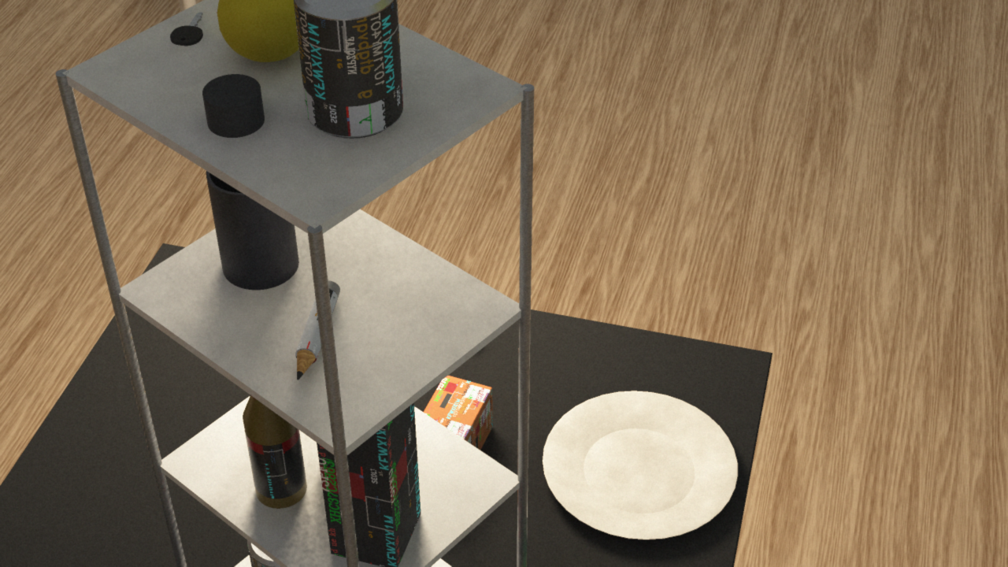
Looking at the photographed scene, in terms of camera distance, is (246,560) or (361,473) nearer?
(361,473)

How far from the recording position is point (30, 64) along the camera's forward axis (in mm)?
3753

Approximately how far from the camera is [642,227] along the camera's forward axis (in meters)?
3.269

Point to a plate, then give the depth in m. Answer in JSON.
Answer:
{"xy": [640, 465], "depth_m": 1.789}

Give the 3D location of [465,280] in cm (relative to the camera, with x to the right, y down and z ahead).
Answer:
(-3.5, -0.2, 132.9)

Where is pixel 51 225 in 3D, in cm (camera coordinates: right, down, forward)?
(-101.2, -13.0, 327.5)

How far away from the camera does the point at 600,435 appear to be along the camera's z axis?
1.823 meters

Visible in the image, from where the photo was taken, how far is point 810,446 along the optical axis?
9.148 ft

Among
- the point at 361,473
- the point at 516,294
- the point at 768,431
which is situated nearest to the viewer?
the point at 361,473

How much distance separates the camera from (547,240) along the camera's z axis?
127.38 inches

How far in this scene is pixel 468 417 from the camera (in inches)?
69.05

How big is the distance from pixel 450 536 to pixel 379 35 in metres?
0.558

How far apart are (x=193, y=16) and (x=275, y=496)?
1.558 ft

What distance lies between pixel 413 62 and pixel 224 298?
29.5 centimetres

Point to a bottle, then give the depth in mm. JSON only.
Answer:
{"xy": [274, 456], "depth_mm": 1381}

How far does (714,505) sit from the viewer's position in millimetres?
1726

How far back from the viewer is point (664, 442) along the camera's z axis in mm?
1816

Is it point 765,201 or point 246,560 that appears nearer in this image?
point 246,560

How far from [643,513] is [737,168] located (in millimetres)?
1820
